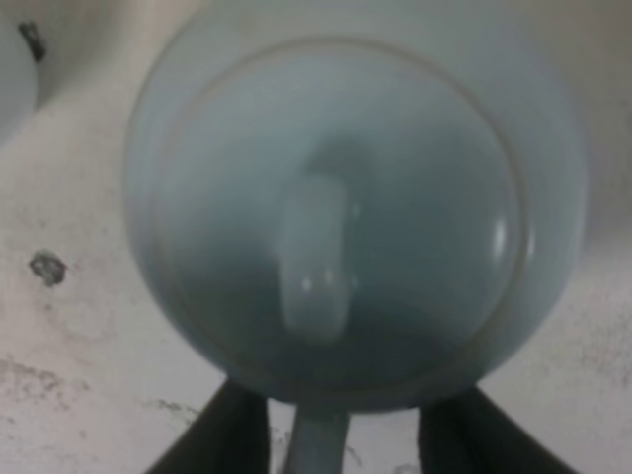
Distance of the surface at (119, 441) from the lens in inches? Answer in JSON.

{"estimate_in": 7.3}

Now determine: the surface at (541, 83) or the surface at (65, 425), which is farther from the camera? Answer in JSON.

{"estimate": "surface at (65, 425)"}

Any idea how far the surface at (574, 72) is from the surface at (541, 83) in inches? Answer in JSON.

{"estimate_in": 0.3}

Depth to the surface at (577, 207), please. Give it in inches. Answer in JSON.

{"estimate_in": 5.5}

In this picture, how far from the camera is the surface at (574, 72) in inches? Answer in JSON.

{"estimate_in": 5.1}

